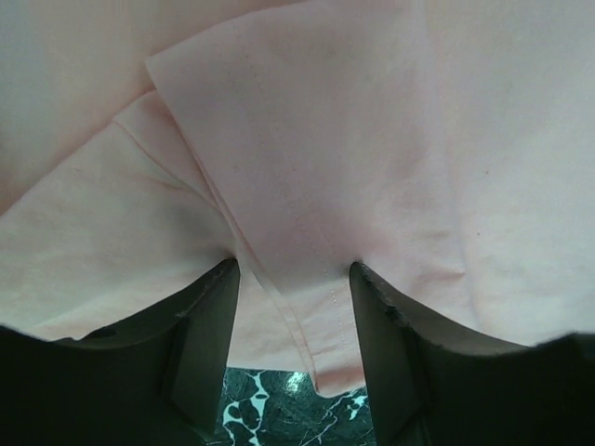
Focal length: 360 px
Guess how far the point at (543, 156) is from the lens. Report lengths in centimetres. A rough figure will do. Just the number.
15
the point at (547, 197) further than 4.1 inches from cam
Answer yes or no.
yes
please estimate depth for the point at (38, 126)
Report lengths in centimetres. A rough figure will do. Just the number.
11
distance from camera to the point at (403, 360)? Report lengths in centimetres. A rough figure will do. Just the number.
8
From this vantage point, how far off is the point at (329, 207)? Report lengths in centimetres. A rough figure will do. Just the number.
14
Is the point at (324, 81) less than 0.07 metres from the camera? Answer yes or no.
no
